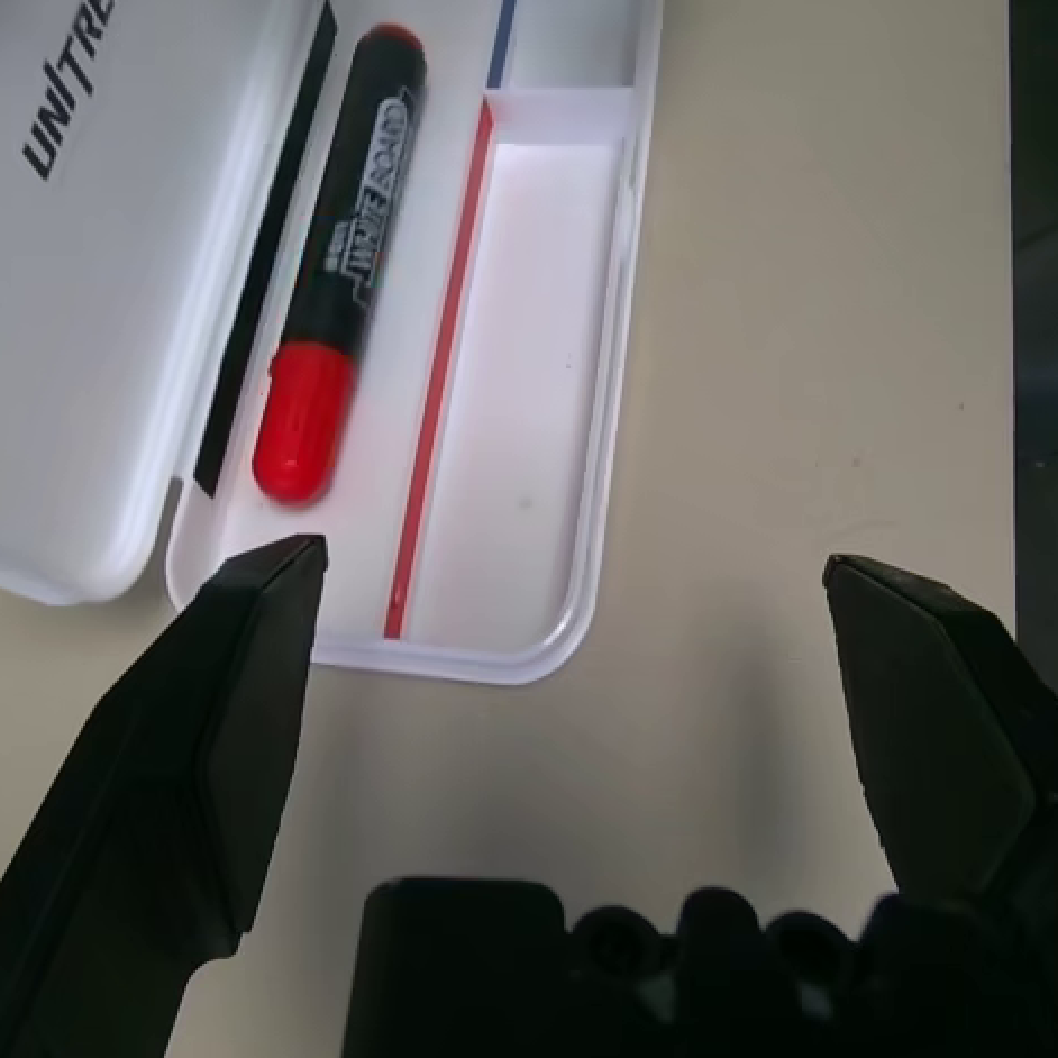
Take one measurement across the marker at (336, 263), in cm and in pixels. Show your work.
True span: about 1.7 cm
Opposite edges: (305, 256), (381, 274)
Span in the image = sqrt((381 - 305)^2 + (274 - 256)^2) = 78 px
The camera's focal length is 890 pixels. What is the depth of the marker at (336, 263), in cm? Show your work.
Depth = focal length * true span / span in the image = 890 * 1.7 / 78 = 19.4 cm
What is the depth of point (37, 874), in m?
0.068
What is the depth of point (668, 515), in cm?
18.2
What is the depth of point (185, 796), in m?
0.078
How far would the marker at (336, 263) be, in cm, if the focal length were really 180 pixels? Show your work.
Depth = focal length * true span / span in the image = 180 * 1.7 / 78 = 3.9 cm
